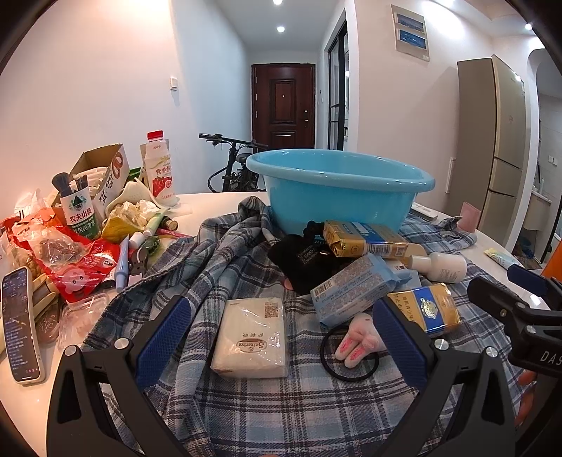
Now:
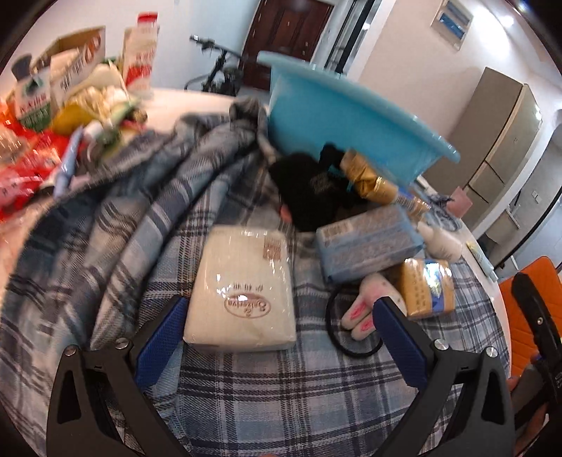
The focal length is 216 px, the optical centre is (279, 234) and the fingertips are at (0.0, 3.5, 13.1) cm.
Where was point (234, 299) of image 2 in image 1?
[242, 342]
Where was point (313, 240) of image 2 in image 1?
[310, 300]
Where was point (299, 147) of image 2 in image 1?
[294, 226]
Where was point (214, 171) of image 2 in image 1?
[227, 263]
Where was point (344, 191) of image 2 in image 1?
[328, 255]
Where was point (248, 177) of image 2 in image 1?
[257, 261]
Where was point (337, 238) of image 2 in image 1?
[324, 293]
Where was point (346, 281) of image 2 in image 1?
[338, 324]
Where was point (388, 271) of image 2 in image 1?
[371, 309]
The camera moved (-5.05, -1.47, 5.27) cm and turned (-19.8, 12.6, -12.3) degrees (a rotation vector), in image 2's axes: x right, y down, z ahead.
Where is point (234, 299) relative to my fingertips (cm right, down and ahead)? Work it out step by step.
Same point in image 1: (242, 342)
Lens distortion: too large to triangulate
Depth ≈ 10.4 cm
Right of the camera ≈ -2.3 cm
Down from the camera ≈ 3.3 cm
Offset = (right, down, depth) - fingertips = (-2.3, 3.3, 10.4) - (0.0, 3.5, 13.1) = (-2.3, -0.2, -2.7) cm
Between the fingers? maybe
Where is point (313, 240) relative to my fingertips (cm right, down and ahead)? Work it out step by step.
Same point in image 1: (310, 300)
Lens distortion: small
Corrected for the turn = (310, 300) rotated by (19.8, -12.6, 12.3) degrees = (256, 223)
Disparity in x = 256 - 313 = -57 px
Pixels from centre = 256 - 279 = -23 px
Depth = (focal length · move right - pixels from centre · move ahead) / disparity = (216 · (-5.05) - (-23) · 5.27) / (-57) = (-1090.8 - (-121.21)) / (-57) = -969.59 / (-57) = 17.0 cm
Right of the camera = (x - centre x) · depth / focal length = (313 - 279) · 17.0 / 216 = 2.7 cm
Down from the camera = (y - centre y) · depth / focal length = (240 - 234) · 17.0 / 216 = 0.5 cm
Offset = (right, down, depth) - fingertips = (2.7, 0.5, 17.0) - (0.0, 3.5, 13.1) = (2.7, -3.0, 3.9) cm
Between the fingers? no
